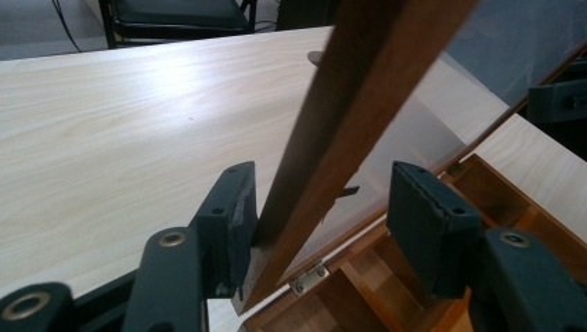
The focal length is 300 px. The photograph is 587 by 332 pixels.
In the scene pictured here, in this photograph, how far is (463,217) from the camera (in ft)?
0.224

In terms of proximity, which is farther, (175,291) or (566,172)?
(566,172)

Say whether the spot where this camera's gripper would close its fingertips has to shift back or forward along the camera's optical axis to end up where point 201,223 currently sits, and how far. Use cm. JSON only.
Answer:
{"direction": "back", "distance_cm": 3.5}

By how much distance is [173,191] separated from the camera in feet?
0.783

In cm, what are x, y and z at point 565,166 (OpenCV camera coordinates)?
(38.4, 0.1, 42.1)

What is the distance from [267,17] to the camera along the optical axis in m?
1.391

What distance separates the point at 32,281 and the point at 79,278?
2.4 cm

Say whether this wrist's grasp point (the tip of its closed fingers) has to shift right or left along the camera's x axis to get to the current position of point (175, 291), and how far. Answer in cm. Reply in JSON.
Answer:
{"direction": "left", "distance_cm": 3.2}

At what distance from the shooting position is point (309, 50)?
0.443 metres

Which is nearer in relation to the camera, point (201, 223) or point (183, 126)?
point (201, 223)

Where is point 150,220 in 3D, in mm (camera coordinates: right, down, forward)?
(-105, 40, 219)

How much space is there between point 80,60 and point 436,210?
36.8 cm

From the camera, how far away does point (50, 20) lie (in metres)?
1.293

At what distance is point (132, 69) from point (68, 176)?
146 millimetres

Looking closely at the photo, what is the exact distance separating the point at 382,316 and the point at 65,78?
0.341 m

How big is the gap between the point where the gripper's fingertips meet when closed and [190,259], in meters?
0.059

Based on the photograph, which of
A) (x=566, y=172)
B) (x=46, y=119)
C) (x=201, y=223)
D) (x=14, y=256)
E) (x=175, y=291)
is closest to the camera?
(x=175, y=291)

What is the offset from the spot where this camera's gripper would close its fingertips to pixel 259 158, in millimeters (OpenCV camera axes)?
(-42, -15, 170)

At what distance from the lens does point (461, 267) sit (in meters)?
0.072

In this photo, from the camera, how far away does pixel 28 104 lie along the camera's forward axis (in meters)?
0.258

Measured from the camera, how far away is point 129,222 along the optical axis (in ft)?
0.703

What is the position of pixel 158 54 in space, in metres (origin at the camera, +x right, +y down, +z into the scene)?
(-0.157, -0.130, 0.347)

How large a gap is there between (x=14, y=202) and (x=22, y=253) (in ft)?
0.135

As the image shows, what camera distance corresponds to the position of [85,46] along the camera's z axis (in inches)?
48.72

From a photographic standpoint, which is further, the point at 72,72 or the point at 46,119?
the point at 72,72

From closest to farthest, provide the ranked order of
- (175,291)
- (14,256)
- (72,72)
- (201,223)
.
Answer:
(175,291), (201,223), (14,256), (72,72)

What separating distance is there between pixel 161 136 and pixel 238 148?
0.070 metres
